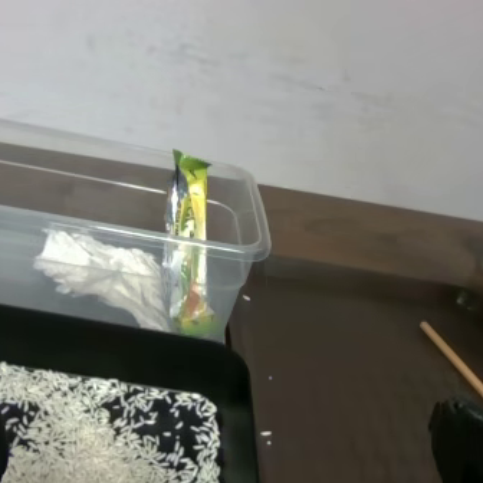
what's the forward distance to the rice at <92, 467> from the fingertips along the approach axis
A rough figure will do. 0.10 m
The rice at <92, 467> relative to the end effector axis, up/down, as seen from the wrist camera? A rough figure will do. Down by 0.14 m
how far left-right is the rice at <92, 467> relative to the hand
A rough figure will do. Left by 0.07 m
